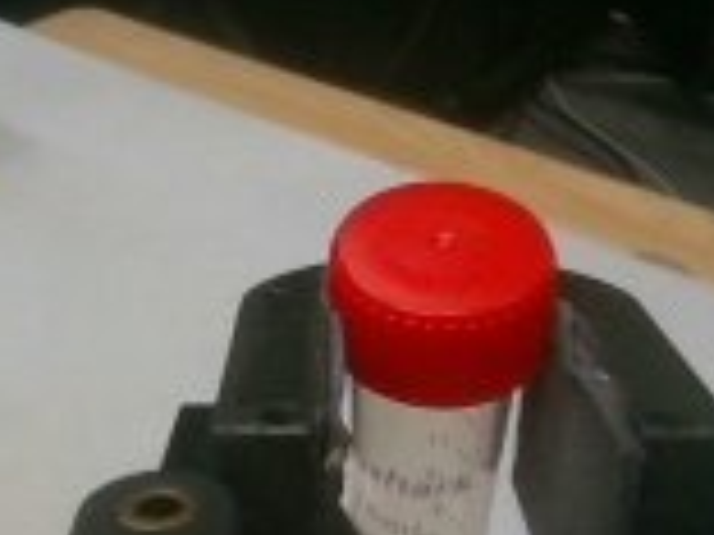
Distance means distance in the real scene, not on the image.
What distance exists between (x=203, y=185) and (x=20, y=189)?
10.3 centimetres

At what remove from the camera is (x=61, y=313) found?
0.47 metres

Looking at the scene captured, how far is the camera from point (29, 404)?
41.4 centimetres

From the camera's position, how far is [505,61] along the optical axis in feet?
6.48

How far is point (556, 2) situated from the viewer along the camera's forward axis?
2067 millimetres

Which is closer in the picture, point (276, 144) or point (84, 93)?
point (276, 144)

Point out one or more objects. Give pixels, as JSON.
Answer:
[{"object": "red-capped tube", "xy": [427, 459]}]

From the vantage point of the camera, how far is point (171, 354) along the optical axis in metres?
0.44

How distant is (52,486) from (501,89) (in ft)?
5.54

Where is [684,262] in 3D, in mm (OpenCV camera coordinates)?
(174, -2, 536)

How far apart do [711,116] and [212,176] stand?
65.83 inches

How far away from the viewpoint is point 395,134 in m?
0.66

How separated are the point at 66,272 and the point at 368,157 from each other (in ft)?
0.63

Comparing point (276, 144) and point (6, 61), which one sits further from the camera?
point (6, 61)

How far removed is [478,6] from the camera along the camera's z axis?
176.7cm

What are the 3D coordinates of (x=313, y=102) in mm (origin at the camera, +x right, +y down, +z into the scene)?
(-31, -114, 692)

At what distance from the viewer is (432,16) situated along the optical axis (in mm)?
1742

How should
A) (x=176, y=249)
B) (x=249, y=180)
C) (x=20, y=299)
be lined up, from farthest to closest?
1. (x=249, y=180)
2. (x=176, y=249)
3. (x=20, y=299)
